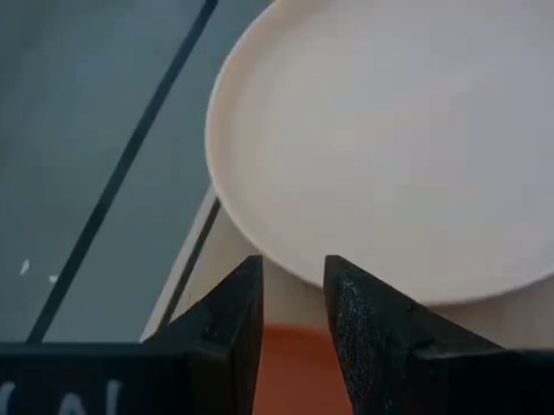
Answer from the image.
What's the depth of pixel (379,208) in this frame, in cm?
17.9 cm.
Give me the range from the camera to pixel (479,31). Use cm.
19.7 cm.
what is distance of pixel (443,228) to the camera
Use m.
0.167 m.
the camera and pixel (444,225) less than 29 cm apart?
Yep.
